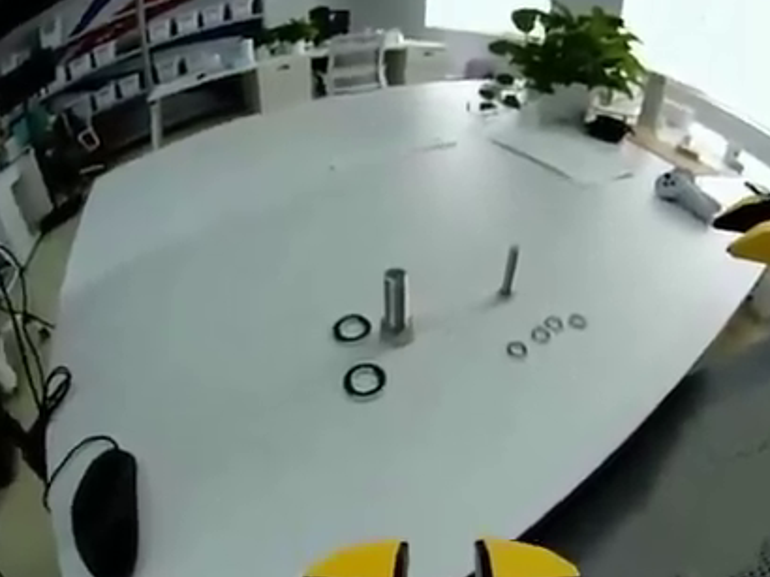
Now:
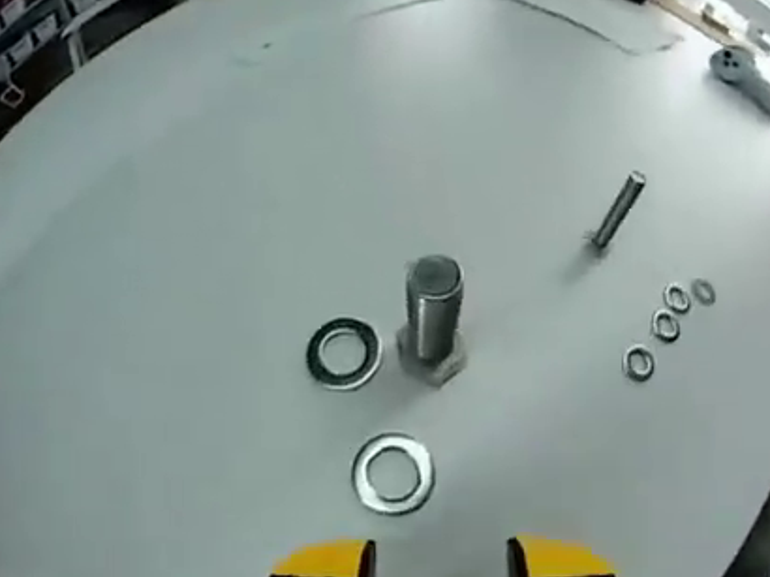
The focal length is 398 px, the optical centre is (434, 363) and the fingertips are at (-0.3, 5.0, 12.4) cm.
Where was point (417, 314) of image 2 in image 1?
[389, 299]
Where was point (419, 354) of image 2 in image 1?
[390, 325]
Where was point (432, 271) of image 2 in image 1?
[394, 272]
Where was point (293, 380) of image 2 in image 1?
[318, 338]
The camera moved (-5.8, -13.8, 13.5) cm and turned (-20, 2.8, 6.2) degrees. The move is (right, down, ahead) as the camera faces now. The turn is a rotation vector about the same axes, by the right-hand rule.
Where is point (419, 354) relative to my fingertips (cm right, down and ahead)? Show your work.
Same point in image 1: (390, 325)
Lens distortion: small
With the camera's turn undone = (390, 325) rotated by (20, -2.8, -6.2) degrees = (352, 180)
Shift in y = 180 - 354 = -174 px
Pixels from centre = 180 - 363 = -183 px
Depth = (focal length * move down - pixels from centre * move ahead) / shift = (398 * (-13.8) - (-183) * 13.5) / (-174) = (-5492.4 - (-2470.5)) / (-174) = -3021.9 / (-174) = 17.4 cm
Right of the camera = (x - centre x) * depth / focal length = (419 - 434) * 17.4 / 398 = -0.7 cm
Down from the camera = (y - centre y) * depth / focal length = (354 - 363) * 17.4 / 398 = -0.4 cm
Offset = (right, down, depth) - fingertips = (-0.7, -0.4, 17.4) - (-0.3, 5.0, 12.4) = (-0.4, -5.4, 5.0) cm
Between the fingers? no
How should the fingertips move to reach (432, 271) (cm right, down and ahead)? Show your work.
Same point in image 1: (394, 272)
Lens distortion: small
With the camera's turn undone = (394, 272) rotated by (20, -2.8, -6.2) degrees = (346, 112)
Shift in y = 112 - 271 = -159 px
Pixels from centre = 112 - 363 = -251 px
Depth = (focal length * move down - pixels from centre * move ahead) / shift = (398 * (-13.8) - (-251) * 13.5) / (-159) = (-5492.4 - (-3388.5)) / (-159) = -2103.9 / (-159) = 13.2 cm
Right of the camera = (x - centre x) * depth / focal length = (432 - 434) * 13.2 / 398 = -0.1 cm
Down from the camera = (y - centre y) * depth / focal length = (271 - 363) * 13.2 / 398 = -3.1 cm
Offset = (right, down, depth) - fingertips = (-0.1, -3.1, 13.2) - (-0.3, 5.0, 12.4) = (0.2, -8.1, 0.8) cm
Between the fingers? no
